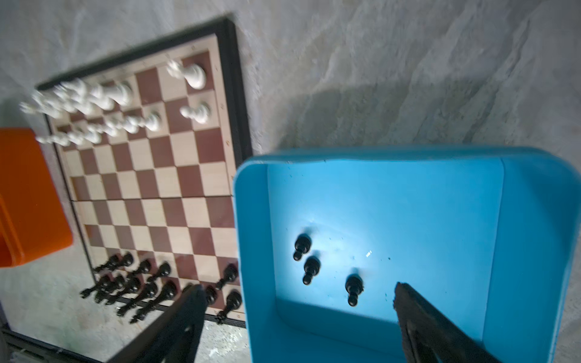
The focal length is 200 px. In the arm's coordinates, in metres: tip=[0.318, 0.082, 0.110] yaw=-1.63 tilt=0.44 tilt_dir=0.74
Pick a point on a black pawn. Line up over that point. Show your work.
Black pawn: pixel (354, 285)
Spot straight below the gripper: (330, 219)
Error right in the image ≈ 0.023 m
Error up in the image ≈ -0.055 m
Image right, in the arm's axes = (cos(yaw), sin(yaw)) = (cos(-1.63), sin(-1.63)) = (-0.059, -0.998)
Image up, in the arm's axes = (-sin(yaw), cos(yaw)) = (0.998, -0.059)
Move = error right × image right + error up × image up = 0.023 × (-0.059, -0.998) + (-0.055) × (0.998, -0.059) = (-0.056, -0.020) m
Goal = tip + move = (0.318, 0.082) + (-0.056, -0.020) = (0.262, 0.062) m
Length of the move = √((-0.056)² + (-0.020)²) = 0.059 m
Lined up to begin with (within 0.02 m)? 0.059 ≥ 0.02, so no
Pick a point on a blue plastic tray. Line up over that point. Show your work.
Blue plastic tray: pixel (458, 222)
Spot straight below the gripper: (330, 219)
Error right in the image ≈ 0.098 m
Error up in the image ≈ 0.008 m
Image right, in the arm's axes = (cos(yaw), sin(yaw)) = (cos(-1.63), sin(-1.63)) = (-0.059, -0.998)
Image up, in the arm's axes = (-sin(yaw), cos(yaw)) = (0.998, -0.059)
Move = error right × image right + error up × image up = 0.098 × (-0.059, -0.998) + 0.008 × (0.998, -0.059) = (0.002, -0.098) m
Goal = tip + move = (0.318, 0.082) + (0.002, -0.098) = (0.320, -0.016) m
Length of the move = √(0.002² + (-0.098)²) = 0.098 m
Lined up to begin with (within 0.02 m)? 0.098 ≥ 0.02, so no
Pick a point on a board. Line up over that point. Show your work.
Board: pixel (150, 182)
Spot straight below the gripper: (330, 219)
Error right in the image ≈ -0.202 m
Error up in the image ≈ 0.024 m
Image right, in the arm's axes = (cos(yaw), sin(yaw)) = (cos(-1.63), sin(-1.63)) = (-0.059, -0.998)
Image up, in the arm's axes = (-sin(yaw), cos(yaw)) = (0.998, -0.059)
Move = error right × image right + error up × image up = -0.202 × (-0.059, -0.998) + 0.024 × (0.998, -0.059) = (0.036, 0.200) m
Goal = tip + move = (0.318, 0.082) + (0.036, 0.200) = (0.354, 0.282) m
Length of the move = √(0.036² + 0.200²) = 0.203 m
Lined up to begin with (within 0.02 m)? 0.203 ≥ 0.02, so no
